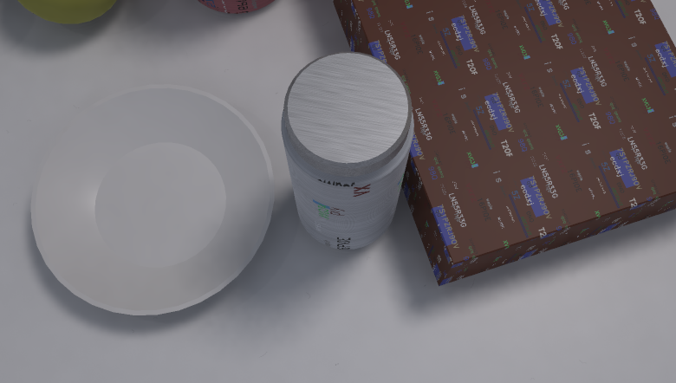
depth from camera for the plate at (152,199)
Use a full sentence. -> Along the camera's viewing axis, the plate at (152,199) is 48.2 cm out.
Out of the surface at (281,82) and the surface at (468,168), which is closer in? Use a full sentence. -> The nearer to the camera, of the surface at (281,82) and the surface at (468,168), is the surface at (468,168).
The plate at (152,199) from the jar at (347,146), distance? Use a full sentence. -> distance from the plate at (152,199) to the jar at (347,146) is roughly 19.9 cm
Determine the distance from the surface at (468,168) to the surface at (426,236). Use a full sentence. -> In the real scene, the surface at (468,168) and the surface at (426,236) are separated by 5.6 cm, point to point.
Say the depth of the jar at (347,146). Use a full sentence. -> In camera coordinates, the jar at (347,146) has a depth of 33.3 cm.
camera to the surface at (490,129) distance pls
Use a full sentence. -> Seen from the camera, the surface at (490,129) lies at a depth of 43.2 cm.
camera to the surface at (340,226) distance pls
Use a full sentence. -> Measured from the camera, the surface at (340,226) is 41.7 cm away.
